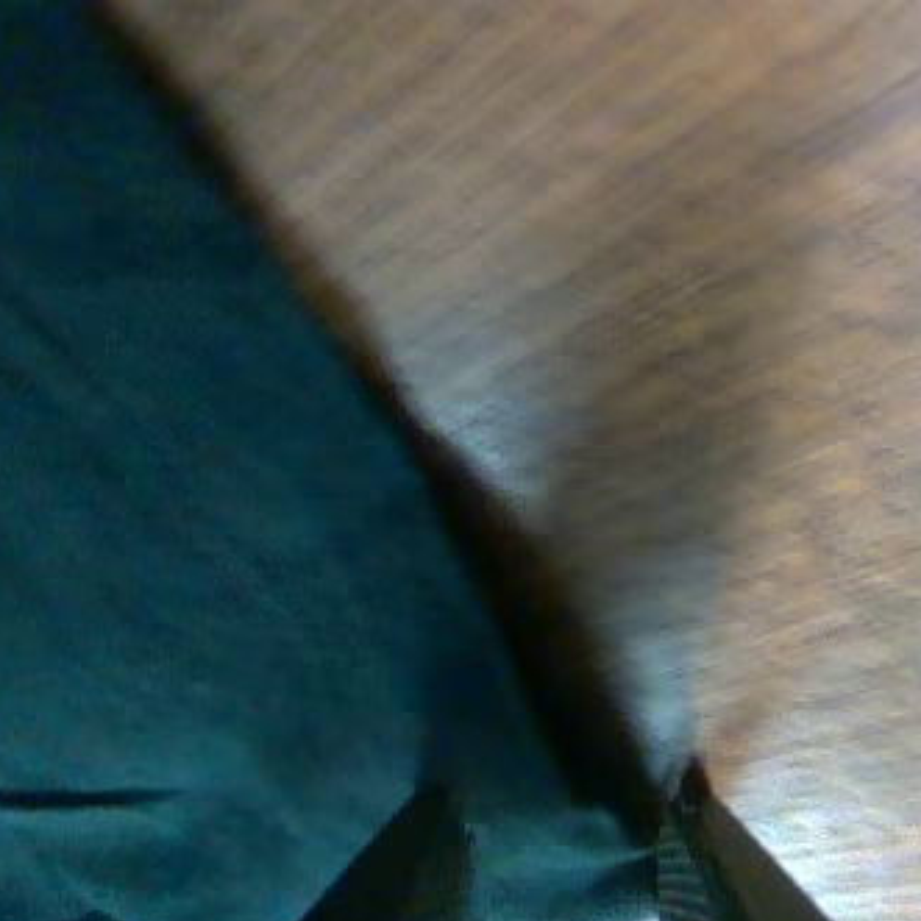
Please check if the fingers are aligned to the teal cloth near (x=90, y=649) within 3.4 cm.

no

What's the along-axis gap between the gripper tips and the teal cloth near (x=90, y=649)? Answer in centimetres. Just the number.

1.4

